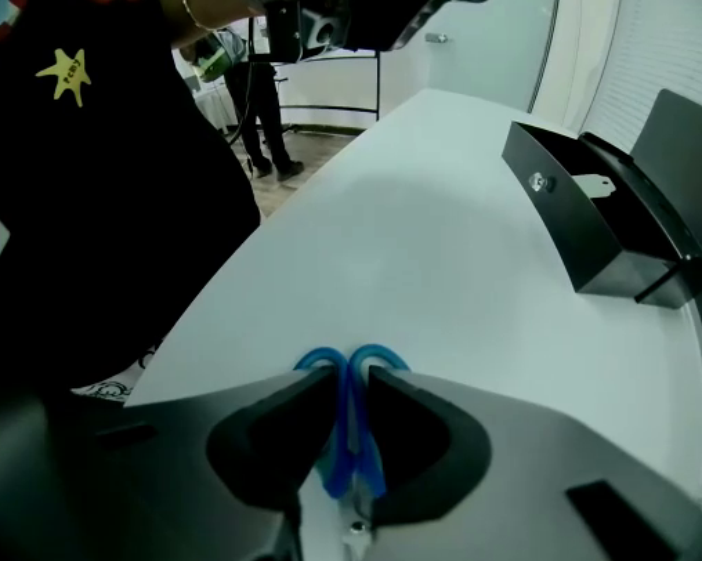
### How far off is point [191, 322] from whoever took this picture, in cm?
12.9 centimeters

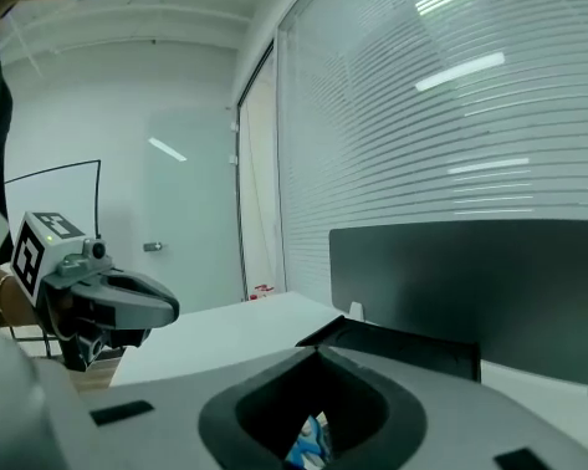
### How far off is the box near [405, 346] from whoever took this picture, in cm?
21.8 centimeters

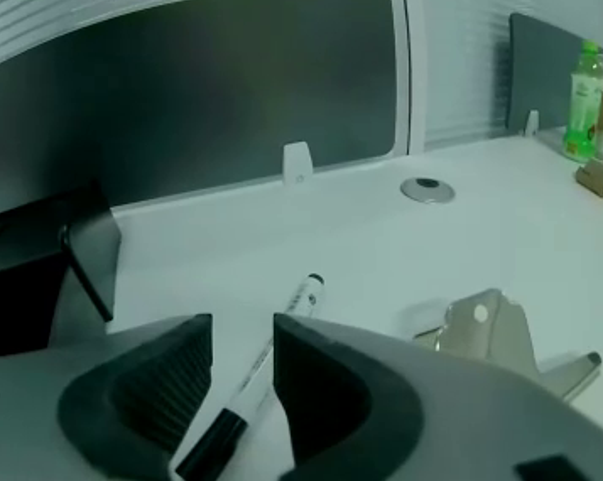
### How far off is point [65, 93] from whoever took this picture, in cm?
18.5 centimeters

